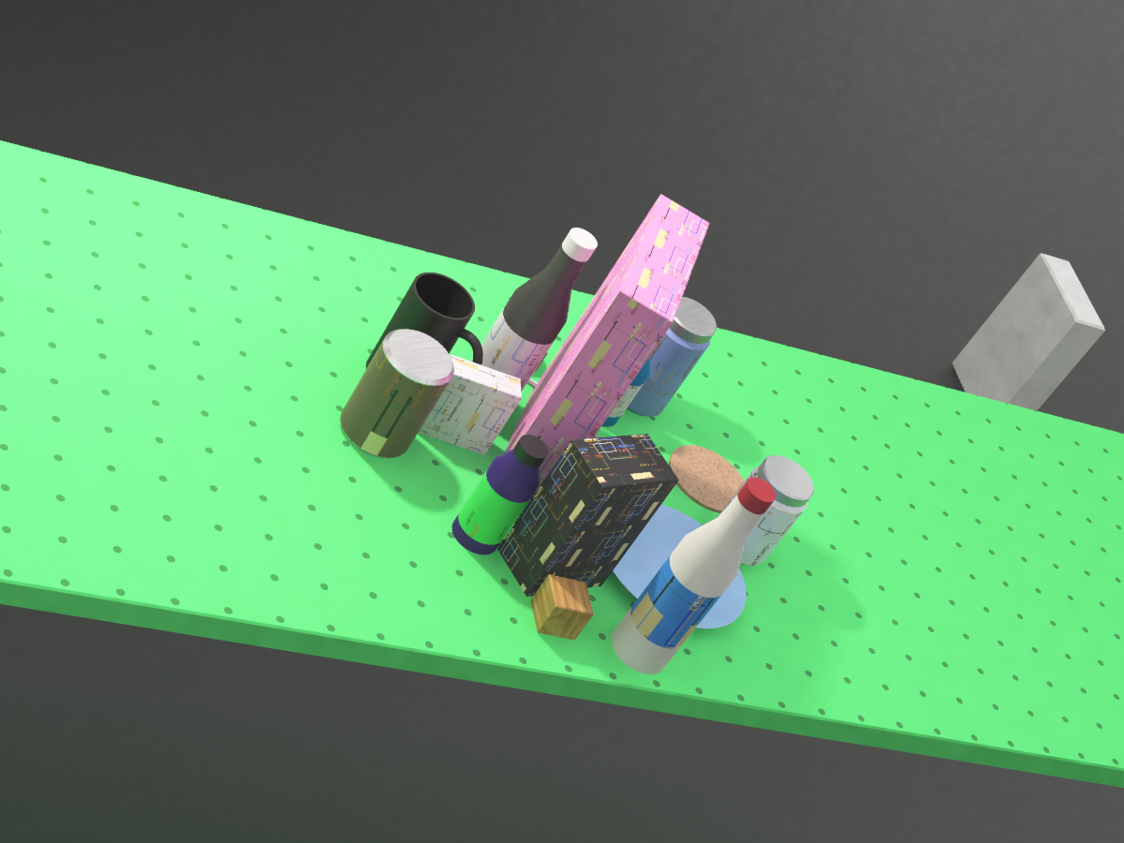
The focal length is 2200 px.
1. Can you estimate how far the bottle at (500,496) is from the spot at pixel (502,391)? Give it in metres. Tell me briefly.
About 0.14 m apart.
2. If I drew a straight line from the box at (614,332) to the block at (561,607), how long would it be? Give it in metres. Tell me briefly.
Just about 0.26 m.
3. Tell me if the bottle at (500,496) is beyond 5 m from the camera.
no
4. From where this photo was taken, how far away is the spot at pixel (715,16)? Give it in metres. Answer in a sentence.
The depth is 4.61 m.
